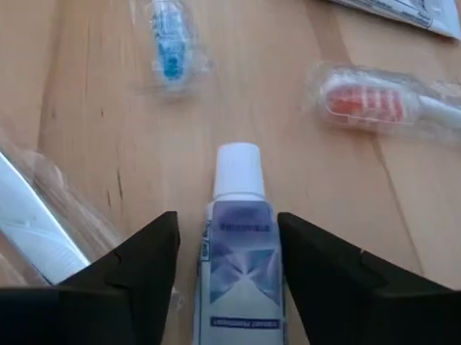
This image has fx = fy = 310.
the toothbrush @ <171, 26> distance along gripper axis: 0.053 m
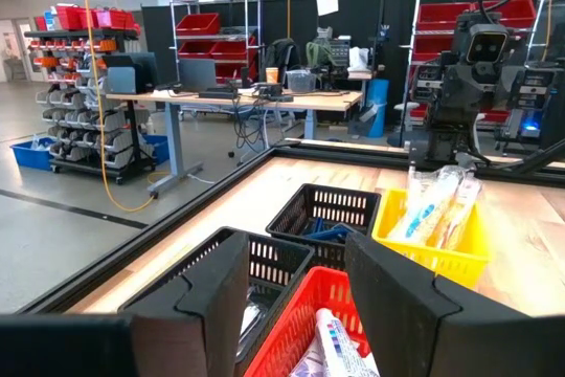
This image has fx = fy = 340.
the black basket @ <336, 204> distance along gripper axis: 0.363 m
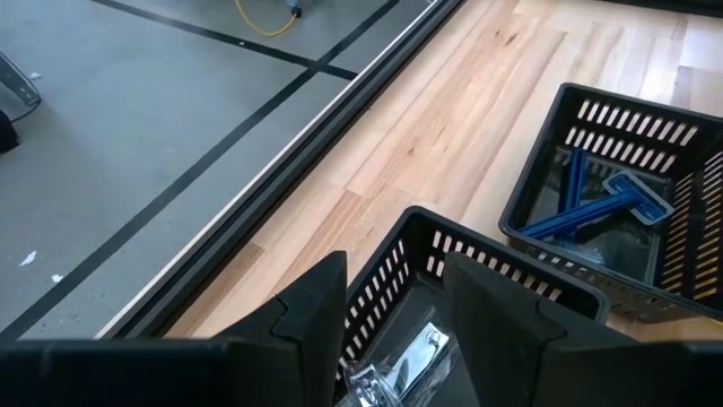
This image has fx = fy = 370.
the black basket @ <656, 140> distance along gripper axis: 0.173 m
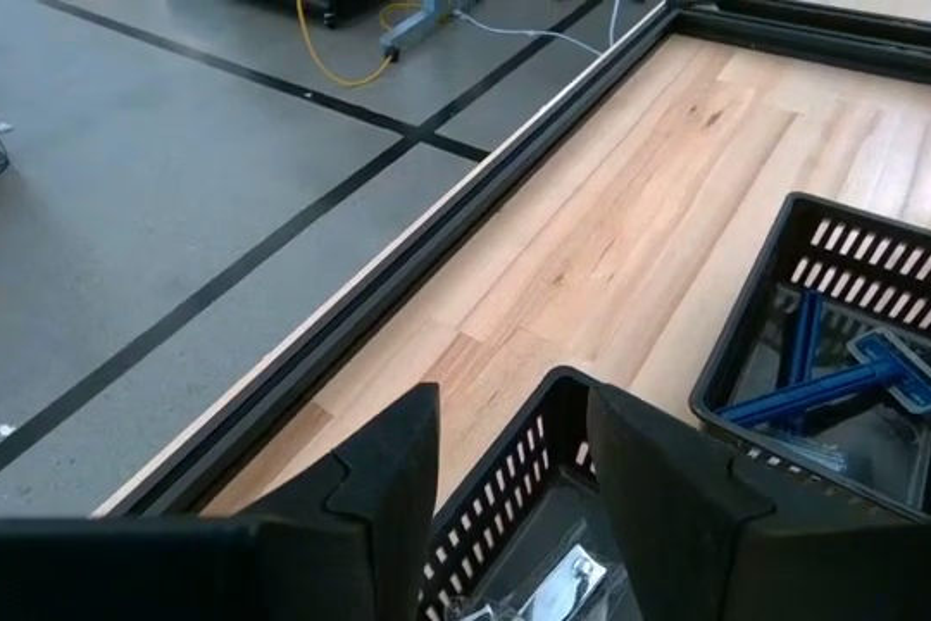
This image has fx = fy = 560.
the black basket @ <904, 278> distance along gripper axis: 0.171 m
